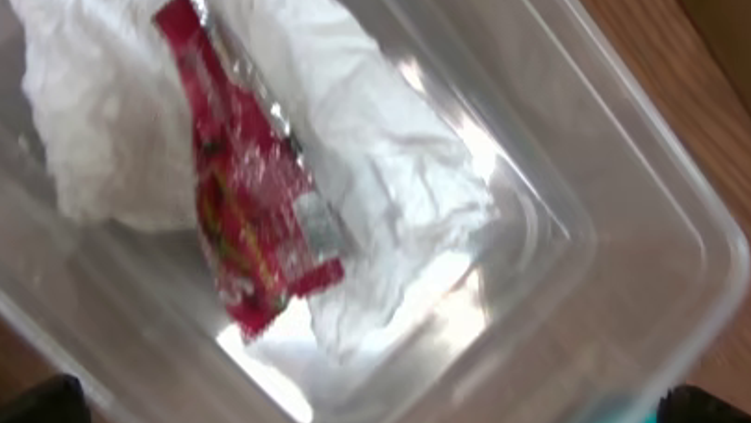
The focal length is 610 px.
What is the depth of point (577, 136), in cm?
24.6
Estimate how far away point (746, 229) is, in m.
0.336
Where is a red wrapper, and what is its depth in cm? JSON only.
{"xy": [266, 214], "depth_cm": 24.4}
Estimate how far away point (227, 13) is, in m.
0.231
